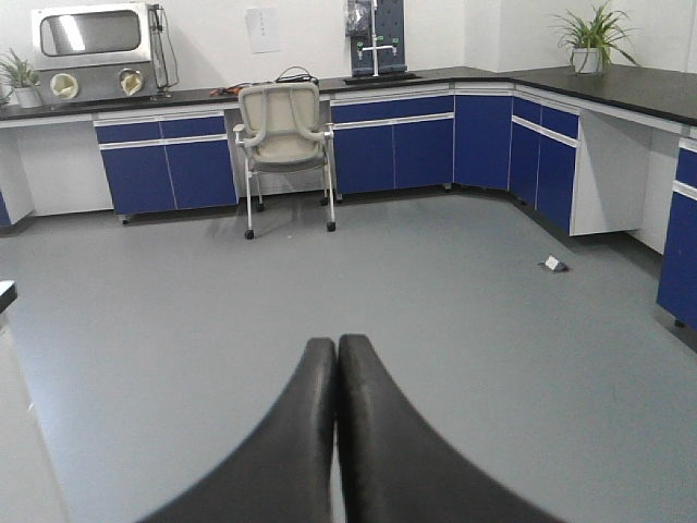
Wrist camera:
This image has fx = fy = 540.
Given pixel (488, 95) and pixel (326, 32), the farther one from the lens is pixel (326, 32).
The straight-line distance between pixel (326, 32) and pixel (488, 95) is 1.32 meters.
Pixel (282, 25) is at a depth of 3.79 meters.
